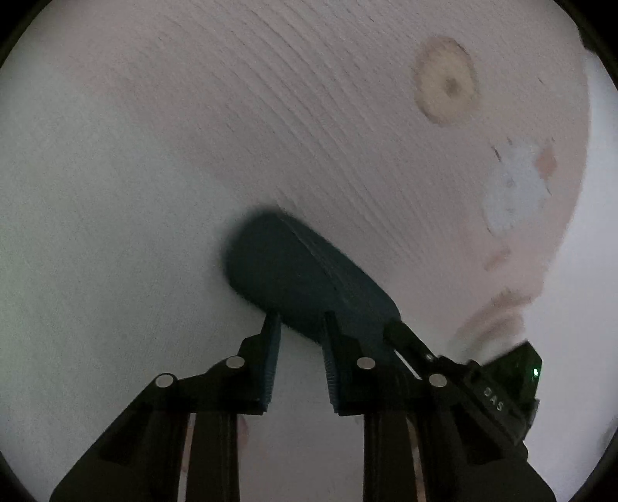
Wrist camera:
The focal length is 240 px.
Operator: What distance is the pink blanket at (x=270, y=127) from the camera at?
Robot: About 0.151 meters
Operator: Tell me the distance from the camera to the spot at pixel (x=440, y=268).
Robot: About 0.278 meters
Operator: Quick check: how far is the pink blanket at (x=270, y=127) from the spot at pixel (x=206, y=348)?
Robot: About 0.150 meters
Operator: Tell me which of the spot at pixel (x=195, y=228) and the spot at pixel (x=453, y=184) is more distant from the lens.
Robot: The spot at pixel (x=453, y=184)
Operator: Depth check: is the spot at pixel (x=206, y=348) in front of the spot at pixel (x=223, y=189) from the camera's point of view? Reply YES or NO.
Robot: YES
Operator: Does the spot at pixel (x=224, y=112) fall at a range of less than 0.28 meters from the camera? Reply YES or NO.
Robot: YES
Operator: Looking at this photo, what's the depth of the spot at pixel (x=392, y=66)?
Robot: About 0.126 meters
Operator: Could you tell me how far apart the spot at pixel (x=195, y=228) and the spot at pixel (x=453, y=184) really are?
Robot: About 0.231 meters
